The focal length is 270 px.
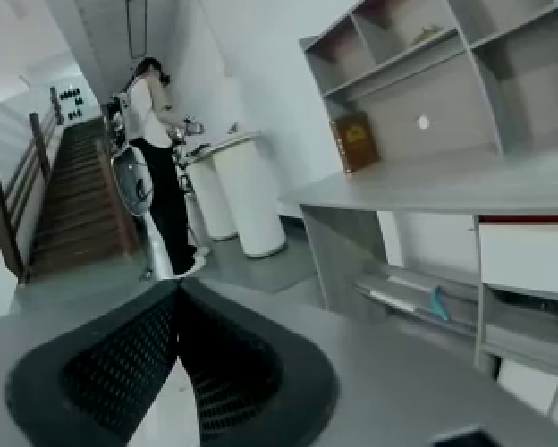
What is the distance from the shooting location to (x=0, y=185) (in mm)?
1966

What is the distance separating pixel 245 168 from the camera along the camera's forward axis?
1.625 m

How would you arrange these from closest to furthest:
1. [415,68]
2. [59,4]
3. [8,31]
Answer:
1. [415,68]
2. [59,4]
3. [8,31]

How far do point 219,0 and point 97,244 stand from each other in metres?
2.849

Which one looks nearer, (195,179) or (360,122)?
(360,122)

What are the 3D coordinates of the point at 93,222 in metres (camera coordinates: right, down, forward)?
(-2.221, 0.097, 2.844)

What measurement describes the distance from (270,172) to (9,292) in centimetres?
194.9

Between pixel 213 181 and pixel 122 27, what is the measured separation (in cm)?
225.6

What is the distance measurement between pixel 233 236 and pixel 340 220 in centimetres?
133.9

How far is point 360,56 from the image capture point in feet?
3.234

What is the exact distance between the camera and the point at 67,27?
157.7 cm

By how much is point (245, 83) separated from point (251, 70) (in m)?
0.157

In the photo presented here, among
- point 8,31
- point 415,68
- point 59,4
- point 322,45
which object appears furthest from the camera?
point 8,31

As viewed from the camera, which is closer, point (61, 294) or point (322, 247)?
point (322, 247)

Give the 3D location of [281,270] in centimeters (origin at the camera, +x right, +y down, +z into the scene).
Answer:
(1.8, 24.9, 151.3)

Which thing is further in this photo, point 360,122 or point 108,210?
point 108,210

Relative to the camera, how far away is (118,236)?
275.3cm

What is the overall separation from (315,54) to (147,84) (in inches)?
42.01

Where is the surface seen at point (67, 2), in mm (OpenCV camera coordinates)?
(-1689, -1848, 1289)

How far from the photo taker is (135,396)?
0.083m

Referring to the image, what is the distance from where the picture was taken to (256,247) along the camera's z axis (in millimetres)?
1726

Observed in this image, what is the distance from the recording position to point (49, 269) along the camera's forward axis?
238.8cm

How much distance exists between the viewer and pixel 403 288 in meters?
1.060
